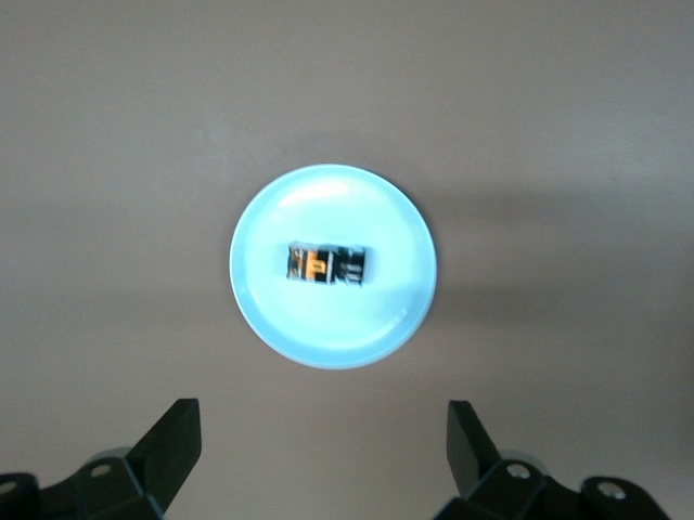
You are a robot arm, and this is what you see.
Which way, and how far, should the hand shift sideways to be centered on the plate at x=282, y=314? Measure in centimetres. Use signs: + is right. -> -5.5
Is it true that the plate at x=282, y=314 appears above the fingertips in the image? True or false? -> True.
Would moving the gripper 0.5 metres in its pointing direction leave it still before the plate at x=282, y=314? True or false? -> False.
